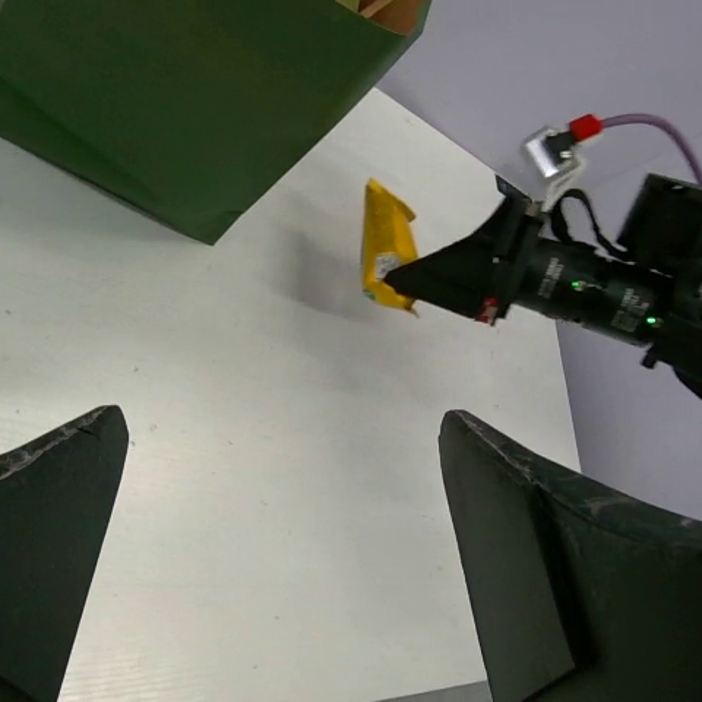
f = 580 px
Operator check: the yellow packet at [388, 215] left or right of TCP? Return JSON. -> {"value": "right"}
